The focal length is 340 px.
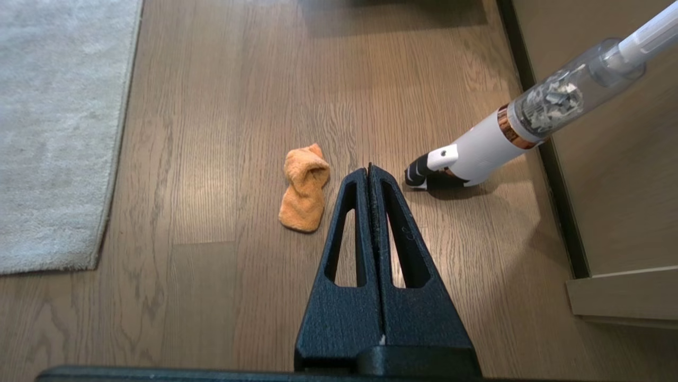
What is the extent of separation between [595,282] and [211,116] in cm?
80.8

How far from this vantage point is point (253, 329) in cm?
61.9

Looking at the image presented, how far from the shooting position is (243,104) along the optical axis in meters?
0.772

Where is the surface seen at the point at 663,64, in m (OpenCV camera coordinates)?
(0.430, -0.169, 0.429)

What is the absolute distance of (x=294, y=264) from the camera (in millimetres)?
652

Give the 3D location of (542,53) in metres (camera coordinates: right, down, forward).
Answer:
(0.414, -0.281, 0.663)

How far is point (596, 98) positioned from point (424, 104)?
0.376 metres

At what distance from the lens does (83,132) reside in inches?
29.99

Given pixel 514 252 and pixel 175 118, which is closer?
pixel 514 252

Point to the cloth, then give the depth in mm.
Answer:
(304, 188), 644 mm

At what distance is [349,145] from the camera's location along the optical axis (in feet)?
2.383

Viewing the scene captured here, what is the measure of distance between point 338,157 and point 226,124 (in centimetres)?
26.4

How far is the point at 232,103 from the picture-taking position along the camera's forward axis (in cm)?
77.5

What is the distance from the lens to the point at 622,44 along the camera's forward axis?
1.208 feet

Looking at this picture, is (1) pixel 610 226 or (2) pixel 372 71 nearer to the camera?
(1) pixel 610 226

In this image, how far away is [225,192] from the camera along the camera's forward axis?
707 millimetres

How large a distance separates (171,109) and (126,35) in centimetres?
26.2

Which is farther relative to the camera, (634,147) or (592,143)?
(592,143)
